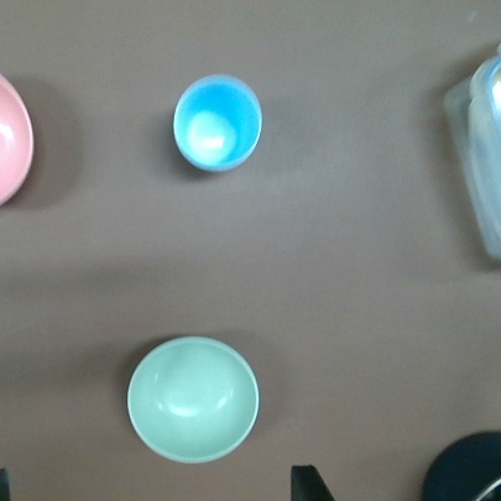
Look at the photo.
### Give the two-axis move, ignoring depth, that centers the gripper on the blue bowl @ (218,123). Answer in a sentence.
I'd say 1.9 inches right and 7.9 inches up.

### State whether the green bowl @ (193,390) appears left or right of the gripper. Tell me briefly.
Going by the photo, right.

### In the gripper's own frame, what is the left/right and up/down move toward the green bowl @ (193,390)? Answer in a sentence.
It's 1.0 inches right and 3.4 inches down in the gripper's frame.

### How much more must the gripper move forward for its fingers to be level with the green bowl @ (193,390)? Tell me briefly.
14.6 inches or so.

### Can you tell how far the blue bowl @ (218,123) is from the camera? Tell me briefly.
Estimated at 19.1 inches.

